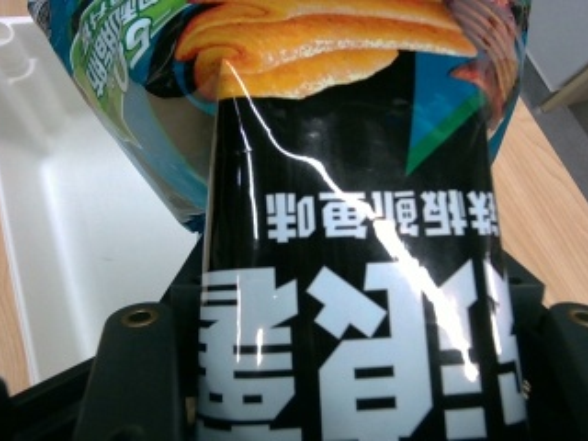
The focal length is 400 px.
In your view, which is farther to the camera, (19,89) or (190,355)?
(19,89)

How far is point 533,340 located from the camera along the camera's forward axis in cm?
7.3

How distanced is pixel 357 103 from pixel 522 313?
0.051 metres

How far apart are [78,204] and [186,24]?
0.228 m

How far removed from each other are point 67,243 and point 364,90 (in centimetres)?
24.6

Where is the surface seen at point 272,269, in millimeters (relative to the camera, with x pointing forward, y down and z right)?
(64, 8, -3)

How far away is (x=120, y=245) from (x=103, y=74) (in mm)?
195

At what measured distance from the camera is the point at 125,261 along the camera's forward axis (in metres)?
0.261

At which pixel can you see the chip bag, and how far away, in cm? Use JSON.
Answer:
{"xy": [348, 228], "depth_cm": 6.5}

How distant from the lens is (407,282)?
0.063 meters

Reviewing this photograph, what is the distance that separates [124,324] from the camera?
7.1cm

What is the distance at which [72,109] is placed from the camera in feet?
0.909

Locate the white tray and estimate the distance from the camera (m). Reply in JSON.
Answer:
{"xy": [72, 239], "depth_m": 0.257}

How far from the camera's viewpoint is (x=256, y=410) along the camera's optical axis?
0.200 feet

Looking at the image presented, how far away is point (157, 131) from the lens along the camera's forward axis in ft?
0.289

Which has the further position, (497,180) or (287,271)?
(497,180)

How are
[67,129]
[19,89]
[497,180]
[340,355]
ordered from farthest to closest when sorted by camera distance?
1. [497,180]
2. [67,129]
3. [19,89]
4. [340,355]

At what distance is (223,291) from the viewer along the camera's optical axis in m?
0.066

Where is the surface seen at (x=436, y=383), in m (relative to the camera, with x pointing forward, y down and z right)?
(0.060, 0.025, 0.022)
